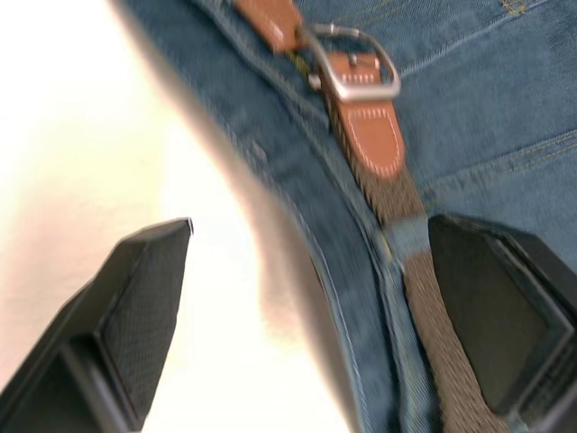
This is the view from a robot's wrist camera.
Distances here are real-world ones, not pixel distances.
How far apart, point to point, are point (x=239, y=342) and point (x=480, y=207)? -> 13.1 cm.
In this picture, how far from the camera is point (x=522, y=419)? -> 6.4 cm.
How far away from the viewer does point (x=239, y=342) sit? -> 14.4 cm.
